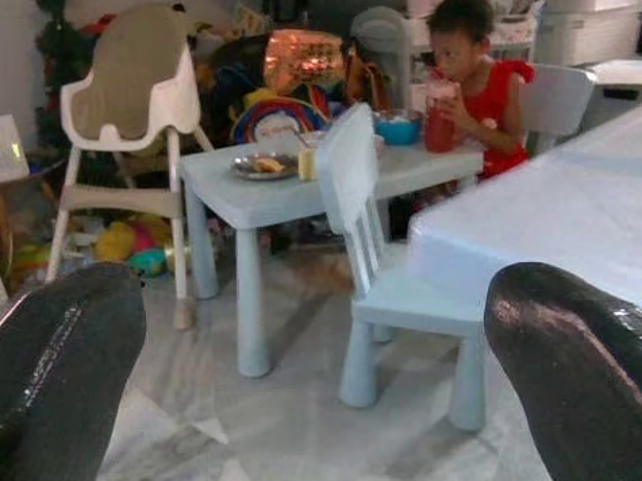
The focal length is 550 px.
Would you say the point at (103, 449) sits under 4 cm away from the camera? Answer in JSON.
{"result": false}
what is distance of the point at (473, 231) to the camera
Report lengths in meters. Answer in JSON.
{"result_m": 0.417}
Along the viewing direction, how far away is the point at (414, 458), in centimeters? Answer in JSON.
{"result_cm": 115.8}
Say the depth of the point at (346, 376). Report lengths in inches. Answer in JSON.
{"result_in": 50.0}
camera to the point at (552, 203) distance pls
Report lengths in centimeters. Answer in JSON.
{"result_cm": 46.5}
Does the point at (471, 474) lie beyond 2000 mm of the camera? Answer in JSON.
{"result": false}
